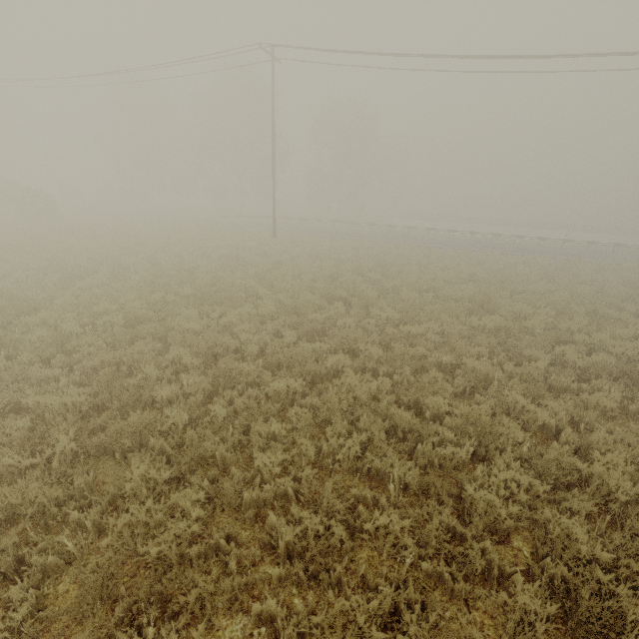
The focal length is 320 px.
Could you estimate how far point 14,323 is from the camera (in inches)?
336

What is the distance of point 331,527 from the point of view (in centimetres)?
391

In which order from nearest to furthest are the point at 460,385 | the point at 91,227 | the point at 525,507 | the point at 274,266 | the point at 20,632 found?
the point at 20,632, the point at 525,507, the point at 460,385, the point at 274,266, the point at 91,227

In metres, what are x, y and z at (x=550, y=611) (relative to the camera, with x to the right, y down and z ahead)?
(2.23, 2.81, 3.08)

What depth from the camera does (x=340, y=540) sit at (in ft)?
13.2

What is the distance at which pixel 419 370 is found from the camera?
739 centimetres

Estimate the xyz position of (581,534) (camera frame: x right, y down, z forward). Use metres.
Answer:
(3.15, 2.59, 3.84)

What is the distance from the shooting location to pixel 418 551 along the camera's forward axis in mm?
3805

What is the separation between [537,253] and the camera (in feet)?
82.3

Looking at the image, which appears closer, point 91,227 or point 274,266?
point 274,266

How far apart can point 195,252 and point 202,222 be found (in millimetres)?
17144

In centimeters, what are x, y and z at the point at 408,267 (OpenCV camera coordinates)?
(506, -297, 1809)

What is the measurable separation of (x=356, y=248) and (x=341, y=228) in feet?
50.8

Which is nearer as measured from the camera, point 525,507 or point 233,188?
point 525,507

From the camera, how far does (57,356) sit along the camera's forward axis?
7.18m

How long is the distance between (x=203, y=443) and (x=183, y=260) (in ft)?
47.1

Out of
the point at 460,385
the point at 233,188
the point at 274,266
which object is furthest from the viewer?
the point at 233,188

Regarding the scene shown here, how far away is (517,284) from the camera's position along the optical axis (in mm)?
15055

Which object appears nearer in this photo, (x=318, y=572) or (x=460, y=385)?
(x=318, y=572)

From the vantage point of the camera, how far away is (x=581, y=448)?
5.48 metres

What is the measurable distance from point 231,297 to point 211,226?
20469mm
